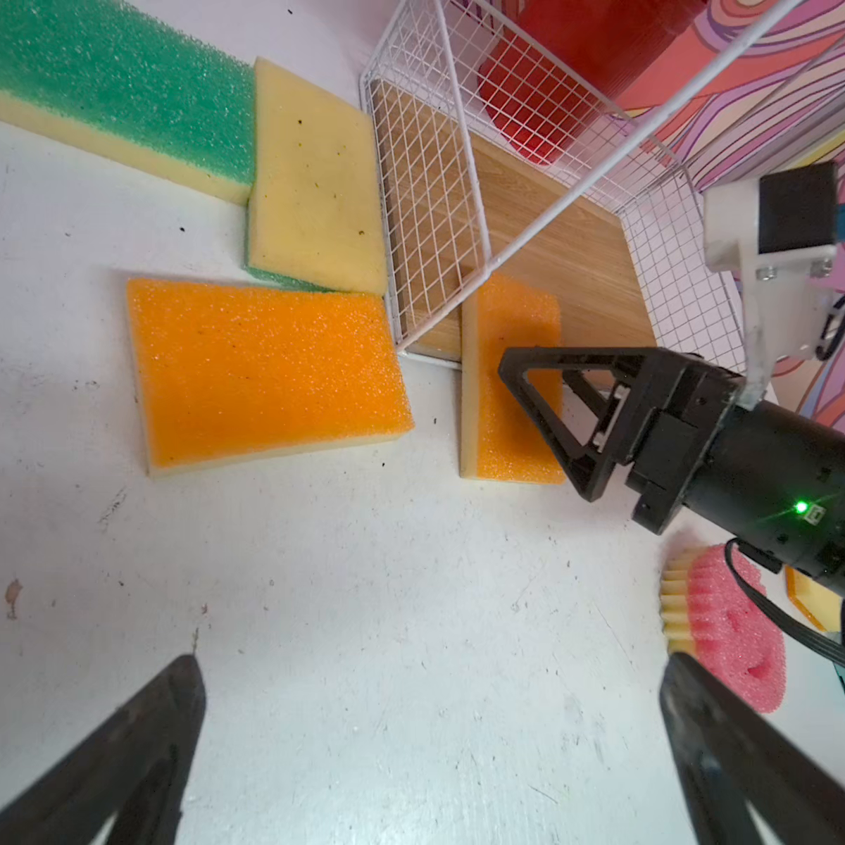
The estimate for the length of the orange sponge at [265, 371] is 4 inches.
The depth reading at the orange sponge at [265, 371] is 8 inches.
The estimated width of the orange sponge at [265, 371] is 3 inches.
